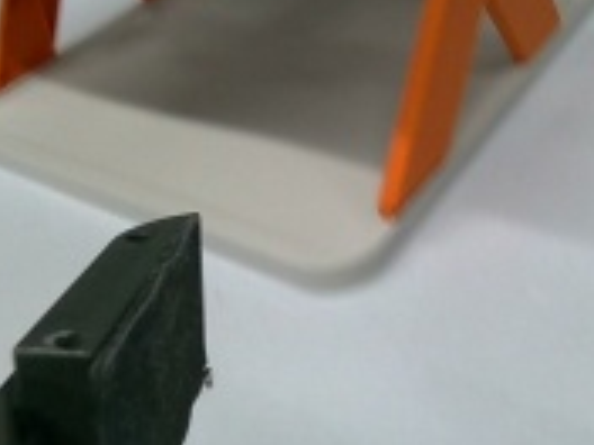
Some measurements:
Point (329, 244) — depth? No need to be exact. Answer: 0.25m.
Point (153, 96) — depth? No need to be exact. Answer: 0.35m.
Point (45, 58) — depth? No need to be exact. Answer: 0.40m.
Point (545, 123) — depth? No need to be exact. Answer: 0.29m.
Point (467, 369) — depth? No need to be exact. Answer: 0.21m.
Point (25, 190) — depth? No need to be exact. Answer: 0.33m.
